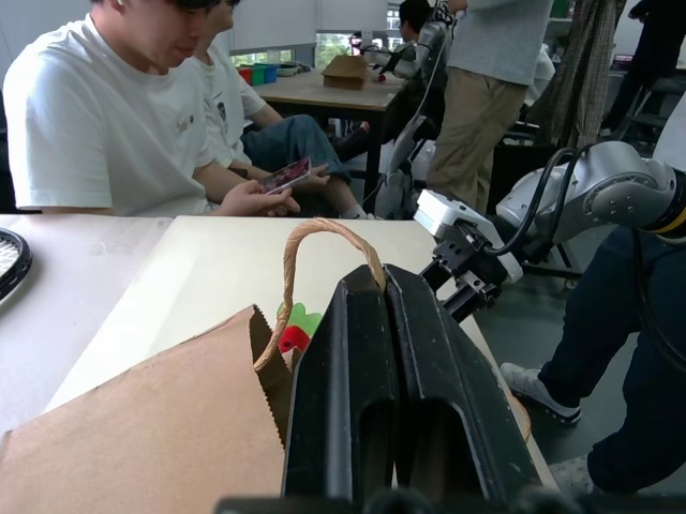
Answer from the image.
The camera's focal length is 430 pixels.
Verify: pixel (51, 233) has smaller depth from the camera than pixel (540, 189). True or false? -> False
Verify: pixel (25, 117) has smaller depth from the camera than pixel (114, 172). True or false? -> True
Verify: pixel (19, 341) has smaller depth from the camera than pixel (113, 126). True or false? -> True
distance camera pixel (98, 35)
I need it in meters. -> 0.659 m
